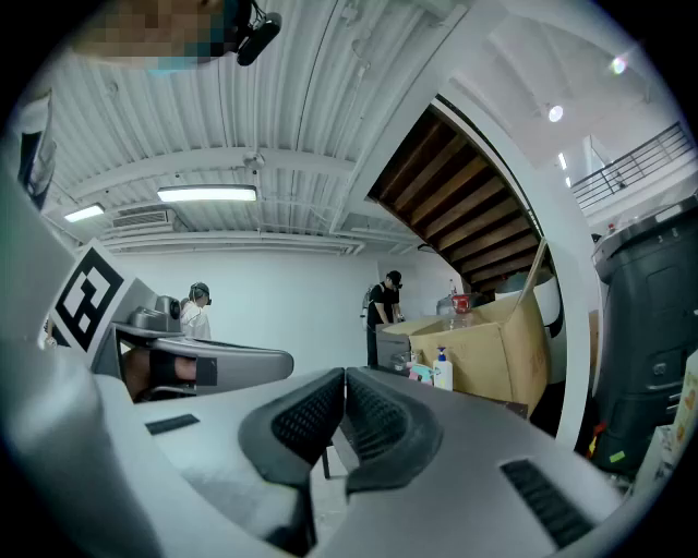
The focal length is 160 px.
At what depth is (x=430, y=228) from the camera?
6.957 ft

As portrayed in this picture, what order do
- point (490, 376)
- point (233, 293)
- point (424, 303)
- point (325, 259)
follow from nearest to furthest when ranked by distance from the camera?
1. point (490, 376)
2. point (233, 293)
3. point (325, 259)
4. point (424, 303)

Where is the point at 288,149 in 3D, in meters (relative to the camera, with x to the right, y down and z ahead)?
(-0.642, -1.352, 1.387)

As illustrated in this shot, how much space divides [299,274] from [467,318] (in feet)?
8.214

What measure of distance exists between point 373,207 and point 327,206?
620 millimetres

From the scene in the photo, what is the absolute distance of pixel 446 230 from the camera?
6.714 feet

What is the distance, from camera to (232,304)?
7.286 feet

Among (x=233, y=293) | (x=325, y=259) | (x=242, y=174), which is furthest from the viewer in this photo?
(x=325, y=259)

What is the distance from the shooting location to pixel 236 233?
6.893 feet

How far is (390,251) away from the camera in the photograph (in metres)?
3.610

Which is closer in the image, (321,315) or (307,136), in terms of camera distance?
(307,136)

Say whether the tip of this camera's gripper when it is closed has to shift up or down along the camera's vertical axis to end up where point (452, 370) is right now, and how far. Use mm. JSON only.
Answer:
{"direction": "down", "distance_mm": 278}

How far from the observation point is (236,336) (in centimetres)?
212.3

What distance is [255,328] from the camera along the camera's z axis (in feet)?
7.416

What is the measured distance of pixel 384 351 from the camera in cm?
145.3

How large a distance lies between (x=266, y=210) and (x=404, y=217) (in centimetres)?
198.6

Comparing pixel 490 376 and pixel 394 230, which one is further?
pixel 394 230

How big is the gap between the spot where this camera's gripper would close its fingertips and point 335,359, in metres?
2.762

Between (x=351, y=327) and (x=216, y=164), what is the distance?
114.81 inches

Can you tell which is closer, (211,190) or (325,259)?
(211,190)

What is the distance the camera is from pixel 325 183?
1.922 m

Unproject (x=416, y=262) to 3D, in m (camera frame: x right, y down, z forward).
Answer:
(1.651, -0.454, 3.977)

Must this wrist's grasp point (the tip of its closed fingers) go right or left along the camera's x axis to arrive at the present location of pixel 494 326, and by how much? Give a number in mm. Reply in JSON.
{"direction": "right", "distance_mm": 442}

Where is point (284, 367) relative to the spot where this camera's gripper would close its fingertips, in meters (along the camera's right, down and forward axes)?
(-0.044, 0.015, 0.008)

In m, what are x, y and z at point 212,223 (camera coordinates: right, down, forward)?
(-2.231, -0.908, 2.125)

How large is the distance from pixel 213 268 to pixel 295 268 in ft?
4.527

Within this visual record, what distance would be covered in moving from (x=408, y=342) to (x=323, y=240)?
1996mm
